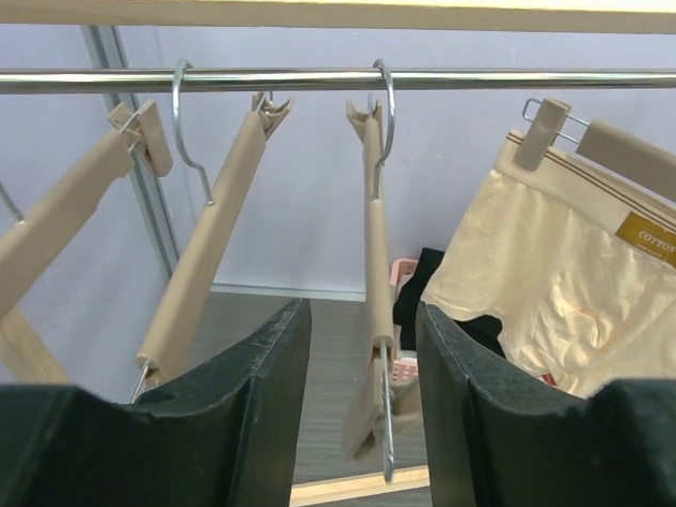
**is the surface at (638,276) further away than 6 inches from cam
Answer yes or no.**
Yes

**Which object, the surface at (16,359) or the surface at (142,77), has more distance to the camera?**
The surface at (16,359)

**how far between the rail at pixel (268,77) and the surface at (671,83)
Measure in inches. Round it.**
Roughly 8 inches

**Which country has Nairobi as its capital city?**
Kenya

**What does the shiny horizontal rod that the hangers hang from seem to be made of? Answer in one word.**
Metal

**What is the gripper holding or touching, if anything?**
The gripper doesn't appear to be holding anything.

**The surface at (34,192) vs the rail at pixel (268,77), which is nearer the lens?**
The rail at pixel (268,77)

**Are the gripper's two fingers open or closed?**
Open

